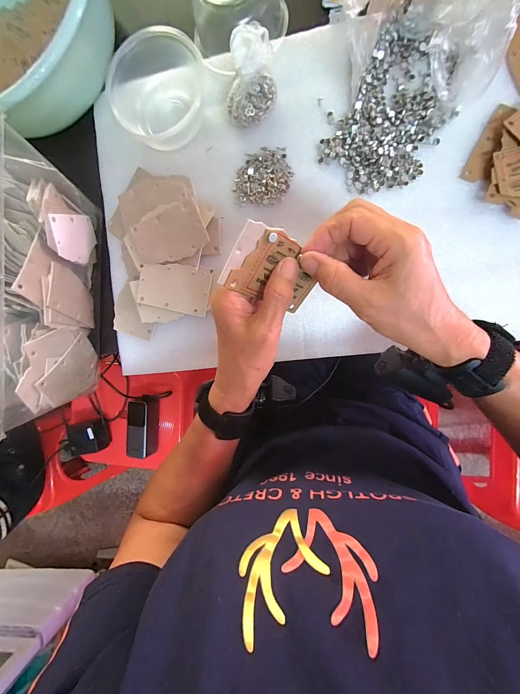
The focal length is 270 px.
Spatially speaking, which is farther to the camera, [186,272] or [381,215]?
[186,272]

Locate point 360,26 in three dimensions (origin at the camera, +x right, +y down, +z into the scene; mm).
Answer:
(91, -290, 246)

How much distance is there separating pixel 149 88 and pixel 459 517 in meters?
0.53

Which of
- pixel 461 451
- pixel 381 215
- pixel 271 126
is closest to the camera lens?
pixel 381 215

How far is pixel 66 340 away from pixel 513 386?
0.43 meters

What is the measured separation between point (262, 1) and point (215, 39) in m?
0.06

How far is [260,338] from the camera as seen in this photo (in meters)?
0.21

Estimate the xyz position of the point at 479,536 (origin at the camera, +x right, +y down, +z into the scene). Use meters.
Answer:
(0.133, 0.115, 0.165)

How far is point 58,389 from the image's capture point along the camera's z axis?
0.31m

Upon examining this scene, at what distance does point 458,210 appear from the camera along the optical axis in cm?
28.9

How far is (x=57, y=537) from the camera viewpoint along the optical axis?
134.0cm

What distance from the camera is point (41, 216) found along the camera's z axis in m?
0.28

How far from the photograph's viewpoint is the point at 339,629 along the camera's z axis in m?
0.14

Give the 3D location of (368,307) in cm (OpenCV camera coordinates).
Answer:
(7.8, -2.8, 19.5)

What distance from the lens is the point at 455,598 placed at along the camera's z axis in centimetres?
14.2

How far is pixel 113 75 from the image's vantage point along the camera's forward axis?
0.29m

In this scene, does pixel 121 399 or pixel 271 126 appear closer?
pixel 271 126

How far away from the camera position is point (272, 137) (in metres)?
0.32

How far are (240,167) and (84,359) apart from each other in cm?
30.4

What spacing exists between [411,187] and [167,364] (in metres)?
0.35

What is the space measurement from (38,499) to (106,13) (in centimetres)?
102.7

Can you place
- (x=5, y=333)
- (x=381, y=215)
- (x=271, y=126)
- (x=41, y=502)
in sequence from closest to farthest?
(x=381, y=215)
(x=5, y=333)
(x=271, y=126)
(x=41, y=502)
